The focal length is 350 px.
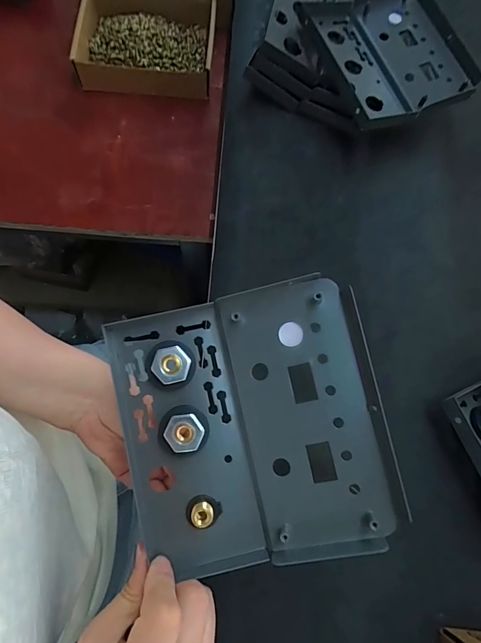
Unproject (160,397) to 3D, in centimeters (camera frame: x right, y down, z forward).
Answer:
(-5.1, 5.0, 22.2)

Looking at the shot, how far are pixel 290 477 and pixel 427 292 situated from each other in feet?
0.840

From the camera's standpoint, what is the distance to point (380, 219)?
385 millimetres

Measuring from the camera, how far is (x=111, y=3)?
19.58 inches

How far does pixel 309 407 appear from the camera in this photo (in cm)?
21.2

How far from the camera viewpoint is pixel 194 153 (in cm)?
46.8

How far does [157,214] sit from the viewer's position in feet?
1.445

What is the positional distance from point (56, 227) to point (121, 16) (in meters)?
0.310

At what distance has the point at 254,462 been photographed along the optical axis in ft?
0.700

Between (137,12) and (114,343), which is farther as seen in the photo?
(137,12)

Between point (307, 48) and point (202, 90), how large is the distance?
0.466 feet

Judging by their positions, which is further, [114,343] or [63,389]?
[63,389]

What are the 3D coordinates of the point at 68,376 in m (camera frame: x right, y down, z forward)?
(-0.129, 0.042, 0.258)

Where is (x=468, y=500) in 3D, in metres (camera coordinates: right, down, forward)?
(0.201, 0.159, 0.304)

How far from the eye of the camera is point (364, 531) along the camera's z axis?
0.196 meters

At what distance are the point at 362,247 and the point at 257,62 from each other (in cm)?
23.7

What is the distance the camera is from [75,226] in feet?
1.398

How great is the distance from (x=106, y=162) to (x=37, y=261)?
43.9 centimetres

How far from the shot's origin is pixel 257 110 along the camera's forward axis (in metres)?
0.431

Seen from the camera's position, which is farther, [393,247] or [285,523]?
[393,247]

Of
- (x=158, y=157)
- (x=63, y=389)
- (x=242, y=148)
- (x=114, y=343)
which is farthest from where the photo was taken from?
(x=158, y=157)

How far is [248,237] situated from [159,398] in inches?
8.26

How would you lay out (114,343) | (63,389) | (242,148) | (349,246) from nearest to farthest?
(114,343) → (63,389) → (349,246) → (242,148)
